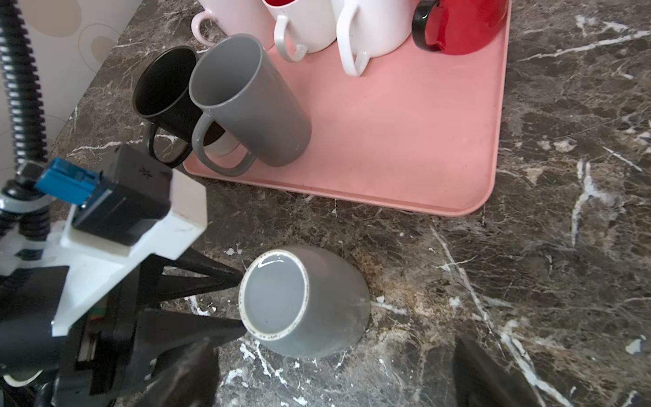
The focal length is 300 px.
Has the point at <61, 125> got more than 40 cm of space between it and the camera? Reply YES or NO. YES.
Say which is more distant from the camera: the mug at <305, 304> or the pink tray at <415, 130>. pink tray
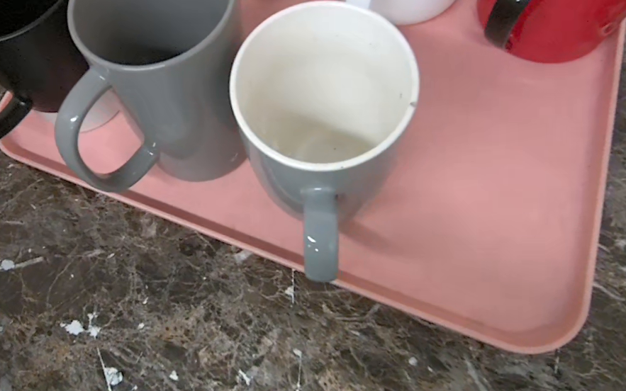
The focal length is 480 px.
Has the point at <324, 230> got more than 9 cm of space between it and the camera? Reply YES or NO. YES.
Say which is more distant from the camera: the point at <291, 47> or the point at <376, 214>. point at <376, 214>
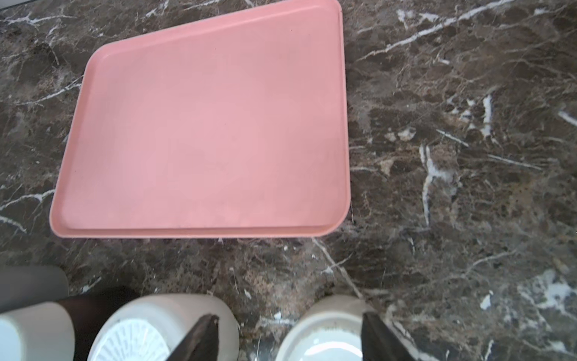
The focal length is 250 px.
Has the white mug at <130, 358> got more than 40 cm of space between it and the camera? Reply YES or NO. NO.
Say which is more distant from the camera: the point at <386, 0> or the point at <422, 292>. point at <386, 0>
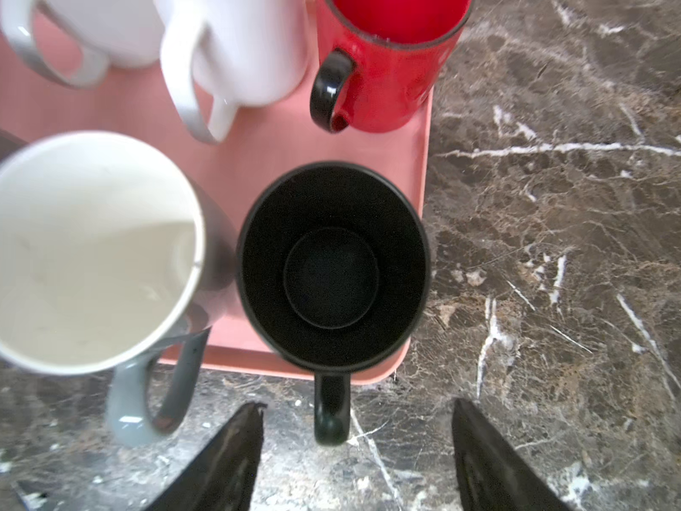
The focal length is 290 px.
Has the black mug at <332, 265> got more than 40 cm of space between it and the camera? Reply YES or NO. NO.
Say which is more distant from the camera: the grey mug at <76, 252> or the pink tray at <412, 146>. pink tray
